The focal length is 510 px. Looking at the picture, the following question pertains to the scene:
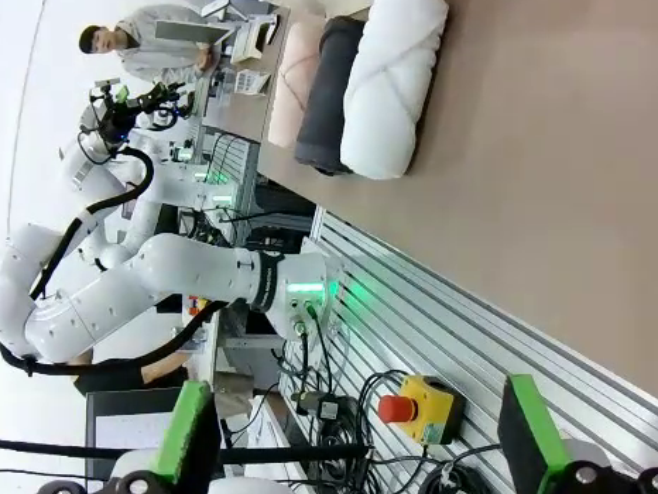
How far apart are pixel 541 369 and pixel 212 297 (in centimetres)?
67.2

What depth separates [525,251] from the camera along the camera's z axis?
38.4 centimetres

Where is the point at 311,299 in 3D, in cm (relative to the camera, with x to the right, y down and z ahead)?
(-3.7, 11.0, 106.0)

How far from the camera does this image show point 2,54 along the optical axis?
15.484 feet

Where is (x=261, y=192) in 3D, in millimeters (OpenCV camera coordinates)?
(-298, -241, 2245)

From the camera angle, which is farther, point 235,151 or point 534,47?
point 235,151

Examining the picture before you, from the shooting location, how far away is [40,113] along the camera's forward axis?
4.993 m

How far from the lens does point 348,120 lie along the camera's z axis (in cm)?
54.1

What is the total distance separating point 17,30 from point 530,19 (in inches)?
245.27

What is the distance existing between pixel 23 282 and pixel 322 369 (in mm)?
654

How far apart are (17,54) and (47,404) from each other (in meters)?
3.818

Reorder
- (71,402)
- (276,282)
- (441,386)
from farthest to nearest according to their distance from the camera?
(71,402) > (276,282) > (441,386)

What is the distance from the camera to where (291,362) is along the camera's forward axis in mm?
1226

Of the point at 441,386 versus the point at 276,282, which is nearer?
the point at 441,386

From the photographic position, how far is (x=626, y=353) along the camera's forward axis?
0.936 ft

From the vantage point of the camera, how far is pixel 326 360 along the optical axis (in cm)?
103.7

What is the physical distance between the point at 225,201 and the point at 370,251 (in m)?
1.381

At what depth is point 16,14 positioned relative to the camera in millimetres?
4720

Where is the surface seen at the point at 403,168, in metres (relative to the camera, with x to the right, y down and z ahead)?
(0.079, -0.085, 0.543)

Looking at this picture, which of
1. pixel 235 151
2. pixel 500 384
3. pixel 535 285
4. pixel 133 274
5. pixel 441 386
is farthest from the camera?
pixel 235 151

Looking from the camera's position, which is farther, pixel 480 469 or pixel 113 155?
pixel 113 155

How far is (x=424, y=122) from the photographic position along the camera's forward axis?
543 mm

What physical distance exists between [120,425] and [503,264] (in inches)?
46.10
